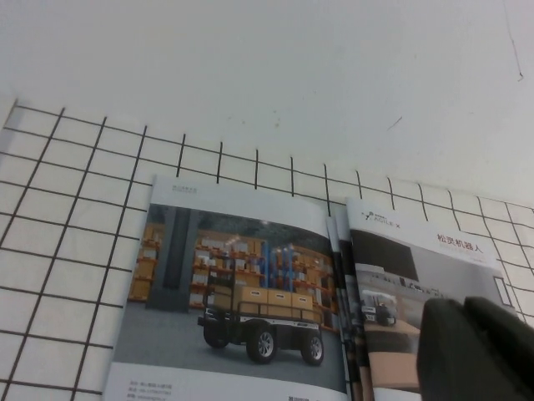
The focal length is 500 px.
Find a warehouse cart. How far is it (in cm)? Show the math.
Location: (234, 321)
Edge pixels: (203, 300), (321, 340)
Size in pixels = sqrt((321 - 203)^2 + (340 - 300)^2) = 125 px
True size ≈ 11.9 cm
Distance from the camera = focal length * true size / size in pixels = 500 * 11.9 / 125 = 47.6 cm
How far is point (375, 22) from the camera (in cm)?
55.0
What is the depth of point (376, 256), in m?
0.57
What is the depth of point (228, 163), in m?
0.64
